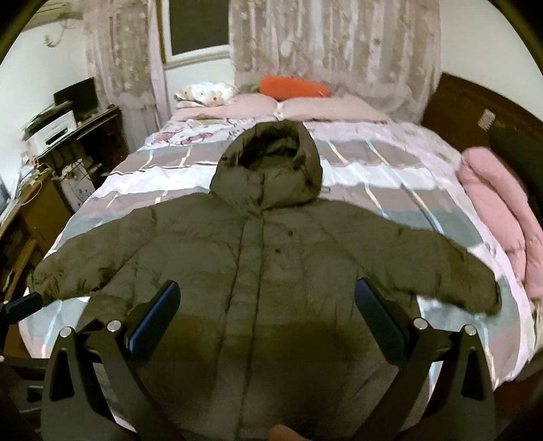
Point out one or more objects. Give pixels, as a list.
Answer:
- rolled pink blanket [499, 217]

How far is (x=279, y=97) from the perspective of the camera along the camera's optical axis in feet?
4.094

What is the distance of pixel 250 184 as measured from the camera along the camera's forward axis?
46.5 cm

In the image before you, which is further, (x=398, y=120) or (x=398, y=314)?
(x=398, y=120)

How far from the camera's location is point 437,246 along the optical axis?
13.23 inches

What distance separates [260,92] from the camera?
1272mm

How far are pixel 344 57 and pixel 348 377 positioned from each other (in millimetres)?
1725

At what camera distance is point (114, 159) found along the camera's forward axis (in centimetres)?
149.4

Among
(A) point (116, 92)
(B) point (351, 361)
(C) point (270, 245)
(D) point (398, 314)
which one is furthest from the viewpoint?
(A) point (116, 92)

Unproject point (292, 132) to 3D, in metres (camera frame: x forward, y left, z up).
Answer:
(0.644, -0.080, 0.295)

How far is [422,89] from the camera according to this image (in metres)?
1.106

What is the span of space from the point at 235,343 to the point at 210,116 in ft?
4.001

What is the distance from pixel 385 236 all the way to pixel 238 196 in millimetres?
345

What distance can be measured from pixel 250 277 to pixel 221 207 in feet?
0.640

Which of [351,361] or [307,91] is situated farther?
[307,91]

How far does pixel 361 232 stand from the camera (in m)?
0.426

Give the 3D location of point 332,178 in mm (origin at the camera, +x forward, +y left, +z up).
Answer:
(618, -197, 132)

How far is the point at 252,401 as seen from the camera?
195 millimetres
